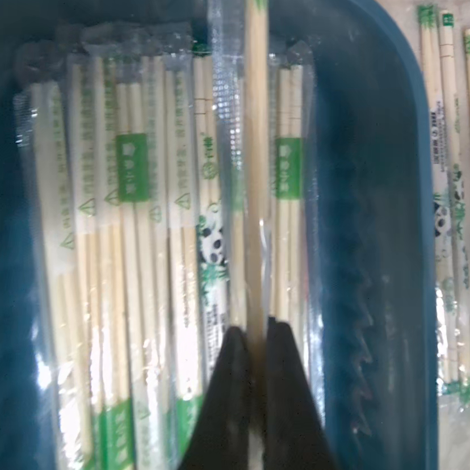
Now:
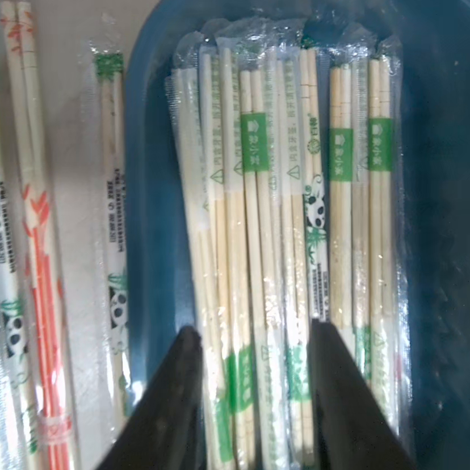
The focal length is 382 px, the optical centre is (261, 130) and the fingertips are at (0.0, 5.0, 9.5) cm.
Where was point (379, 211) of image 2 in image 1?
[287, 243]
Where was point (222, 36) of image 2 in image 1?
[91, 43]
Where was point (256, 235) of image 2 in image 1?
[135, 275]
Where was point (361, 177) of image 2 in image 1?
[269, 204]
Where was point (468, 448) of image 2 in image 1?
out of view
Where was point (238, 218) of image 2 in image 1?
[111, 255]
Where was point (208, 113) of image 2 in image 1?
[76, 134]
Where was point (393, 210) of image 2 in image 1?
[303, 242]
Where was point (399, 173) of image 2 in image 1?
[313, 200]
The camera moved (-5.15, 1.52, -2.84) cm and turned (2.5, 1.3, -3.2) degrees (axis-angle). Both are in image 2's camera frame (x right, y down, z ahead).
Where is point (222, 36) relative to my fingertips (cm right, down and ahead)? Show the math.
Same point in image 1: (91, 43)
Lens distortion: small
Without the rotation = (91, 43) rotated by (-2.5, -1.3, 3.2) degrees = (87, 50)
Shift in x = 87 - 222 = -135 px
Pixels from centre = 87 - 261 = -174 px
Depth = (focal length · move right - pixels from centre · move ahead) / shift = (382 · (-5.15) - (-174) · (-2.84)) / (-135) = (-1967.3 - 494.16) / (-135) = -2461.46 / (-135) = 18.2 cm
Right of the camera ≈ -1.9 cm
Down from the camera ≈ -4.2 cm
Offset = (right, down, depth) - fingertips = (-1.9, -4.2, 18.2) - (0.0, 5.0, 9.5) = (-1.9, -9.2, 8.7) cm
Between the fingers? no
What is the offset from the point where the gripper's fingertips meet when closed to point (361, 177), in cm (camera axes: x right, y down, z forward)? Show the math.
Same point in image 1: (269, 204)
Lens distortion: small
Without the rotation = (269, 204) rotated by (-2.5, -1.3, 3.2) degrees = (256, 222)
Shift in x = 256 - 361 = -105 px
Pixels from centre = 256 - 261 = -5 px
Depth = (focal length · move right - pixels from centre · move ahead) / shift = (382 · (-5.15) - (-5) · (-2.84)) / (-105) = (-1967.3 - 14.2) / (-105) = -1981.5 / (-105) = 18.9 cm
Right of the camera = (x - centre x) · depth / focal length = (361 - 261) · 18.9 / 382 = 4.9 cm
Down from the camera = (y - centre y) · depth / focal length = (177 - 130) · 18.9 / 382 = 2.3 cm
Offset = (right, down, depth) - fingertips = (4.9, 2.3, 18.9) - (0.0, 5.0, 9.5) = (4.9, -2.7, 9.4) cm
Between the fingers? no
